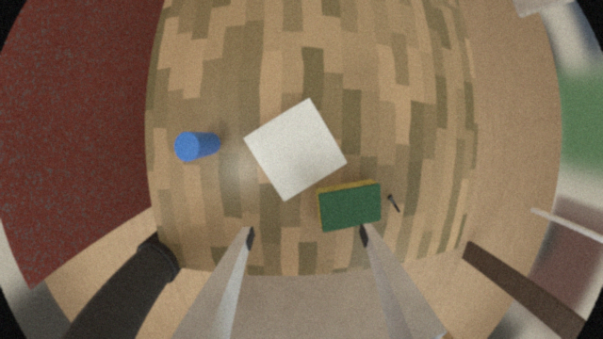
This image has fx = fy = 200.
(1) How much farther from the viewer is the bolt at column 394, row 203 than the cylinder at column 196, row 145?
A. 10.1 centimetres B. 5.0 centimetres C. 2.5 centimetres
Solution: A
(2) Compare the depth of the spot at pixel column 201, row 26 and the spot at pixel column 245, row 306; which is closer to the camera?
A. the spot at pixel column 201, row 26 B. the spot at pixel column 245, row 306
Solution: A
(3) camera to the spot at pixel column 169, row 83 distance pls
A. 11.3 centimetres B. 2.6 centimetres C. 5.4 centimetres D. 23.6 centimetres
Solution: D
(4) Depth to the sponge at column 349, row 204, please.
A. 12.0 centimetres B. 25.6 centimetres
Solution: B
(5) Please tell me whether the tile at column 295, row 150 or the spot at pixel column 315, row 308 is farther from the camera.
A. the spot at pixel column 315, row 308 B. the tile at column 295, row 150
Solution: A
